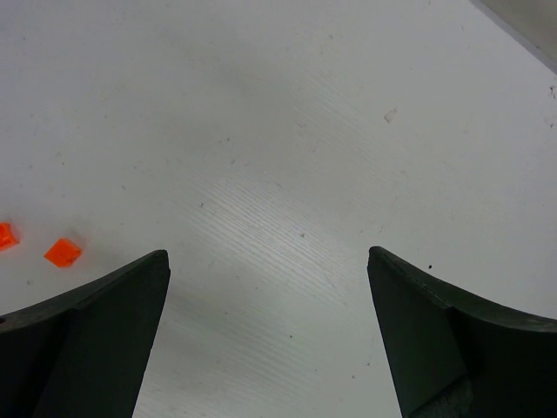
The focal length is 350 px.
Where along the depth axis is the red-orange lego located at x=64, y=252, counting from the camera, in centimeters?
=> 23.3 centimeters.
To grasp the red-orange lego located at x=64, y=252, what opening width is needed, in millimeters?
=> 17 millimeters.
